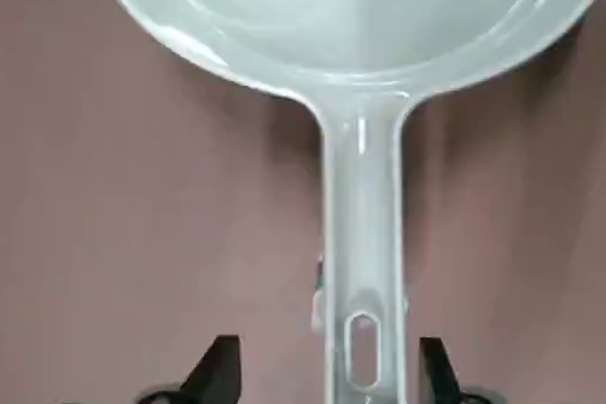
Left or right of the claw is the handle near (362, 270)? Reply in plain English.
To line up with the handle near (362, 270), the gripper must shift right.

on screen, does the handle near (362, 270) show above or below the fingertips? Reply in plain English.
The handle near (362, 270) appears above the fingertips in the picture.

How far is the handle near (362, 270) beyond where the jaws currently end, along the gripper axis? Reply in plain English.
The along-axis distance from the fingertips to the handle near (362, 270) works out to 1.4 cm.

